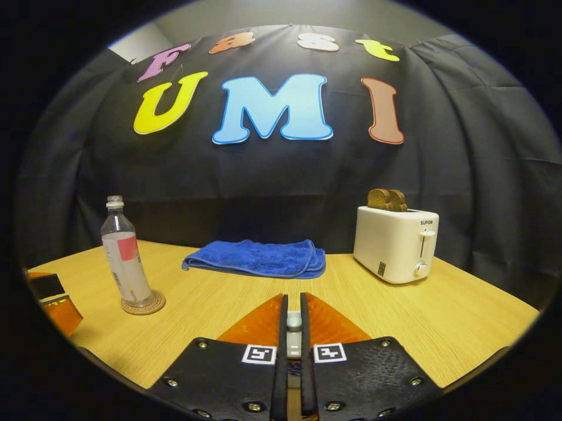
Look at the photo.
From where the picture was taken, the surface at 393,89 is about 18 in away.
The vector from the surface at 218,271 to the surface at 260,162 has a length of 14 in.
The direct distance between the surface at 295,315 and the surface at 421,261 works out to 12 in.
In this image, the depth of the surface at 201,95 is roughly 19 in.
